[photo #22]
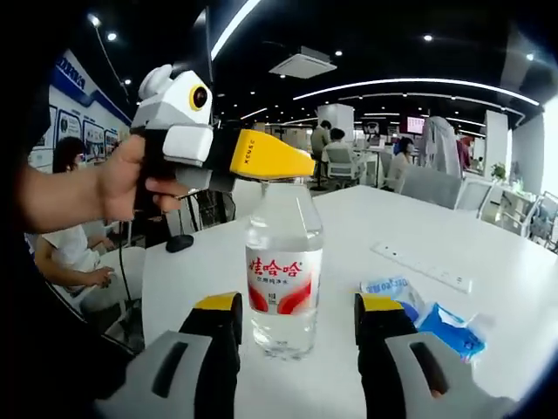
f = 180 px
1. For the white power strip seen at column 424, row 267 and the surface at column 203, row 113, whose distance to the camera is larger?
That's the white power strip seen at column 424, row 267.
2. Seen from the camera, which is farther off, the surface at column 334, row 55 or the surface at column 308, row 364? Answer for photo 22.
The surface at column 334, row 55 is the farther one.
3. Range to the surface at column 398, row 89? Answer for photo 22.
Around 386.0 centimetres.
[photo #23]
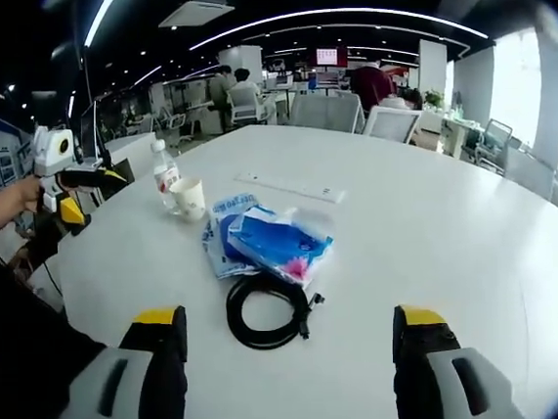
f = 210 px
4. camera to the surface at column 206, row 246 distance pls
Close to 35.4 centimetres.
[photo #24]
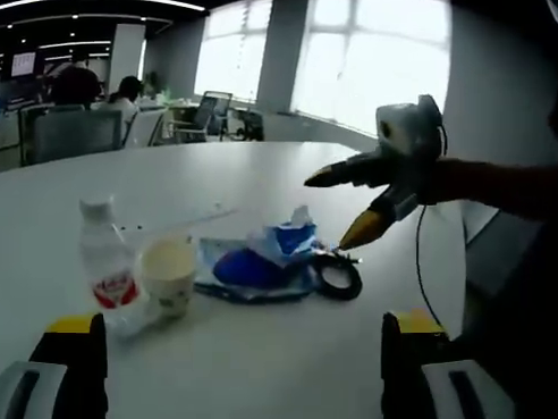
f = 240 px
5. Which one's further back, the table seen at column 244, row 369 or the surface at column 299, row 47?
Farther: the surface at column 299, row 47
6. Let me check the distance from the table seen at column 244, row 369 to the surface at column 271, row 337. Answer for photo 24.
My estimate is 5.9 centimetres.
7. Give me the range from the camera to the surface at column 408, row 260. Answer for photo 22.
It's about 41.4 centimetres away.
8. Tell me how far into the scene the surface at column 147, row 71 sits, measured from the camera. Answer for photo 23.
Estimated at 375.2 centimetres.
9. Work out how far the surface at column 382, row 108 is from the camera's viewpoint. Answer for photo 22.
It's roughly 462.5 centimetres from the lens.
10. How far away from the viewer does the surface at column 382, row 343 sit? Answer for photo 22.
I'd estimate 5.4 centimetres.
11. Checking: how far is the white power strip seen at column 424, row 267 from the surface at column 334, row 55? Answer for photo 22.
Roughly 415.6 centimetres.
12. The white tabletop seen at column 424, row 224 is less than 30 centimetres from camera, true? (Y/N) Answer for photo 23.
N.
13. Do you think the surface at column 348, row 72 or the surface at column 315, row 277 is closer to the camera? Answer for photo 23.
Pretty sure it's the surface at column 315, row 277.
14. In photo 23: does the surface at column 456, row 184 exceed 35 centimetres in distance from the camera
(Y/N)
Y.
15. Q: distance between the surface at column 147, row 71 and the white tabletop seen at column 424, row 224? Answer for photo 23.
I get 634.1 centimetres.
